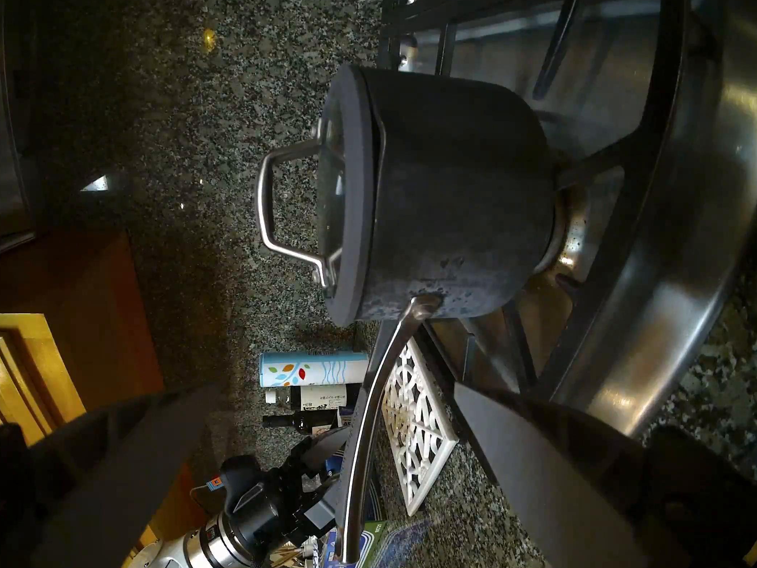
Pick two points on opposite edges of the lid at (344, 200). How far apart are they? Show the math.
Real size ≈ 12.9 cm
Endpoints: (343, 325), (347, 64)
Size in the image = sqrt((347 - 343)^2 + (325 - 64)^2) = 261 px
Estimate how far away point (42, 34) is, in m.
0.425
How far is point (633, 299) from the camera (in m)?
0.143
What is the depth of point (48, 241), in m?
0.552
